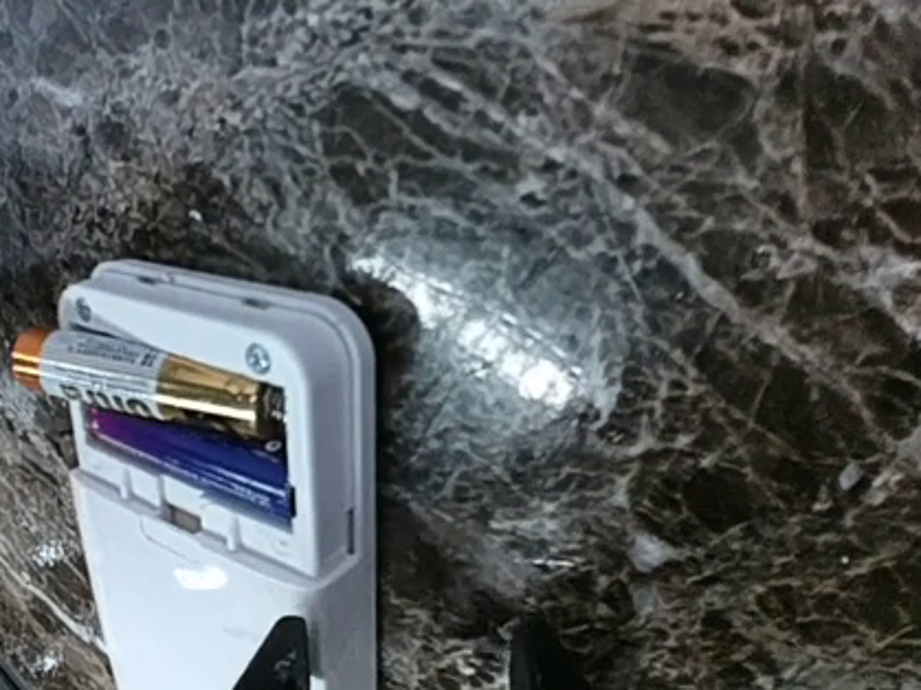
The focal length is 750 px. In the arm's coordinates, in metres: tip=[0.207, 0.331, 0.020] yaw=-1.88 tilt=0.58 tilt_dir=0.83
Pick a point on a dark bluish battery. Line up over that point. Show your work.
Dark bluish battery: at (231, 471)
Spot straight below the gripper: (445, 611)
Gap right in the picture ≈ -0.025 m
Gap up in the picture ≈ 0.022 m
Picture right, in the arm's axes = (cos(yaw), sin(yaw)) = (cos(-1.88), sin(-1.88)) = (-0.304, -0.953)
Picture up, in the arm's axes = (-sin(yaw), cos(yaw)) = (0.953, -0.304)
Move = gap right × picture right + gap up × picture up = -0.025 × (-0.304, -0.953) + 0.022 × (0.953, -0.304) = (0.029, 0.017) m
Goal = tip + move = (0.207, 0.331) + (0.029, 0.017) = (0.236, 0.348) m
Length of the move = √(0.029² + 0.017²) = 0.034 m
Lined up already (within 0.02 m)? 0.034 ≥ 0.02, so no
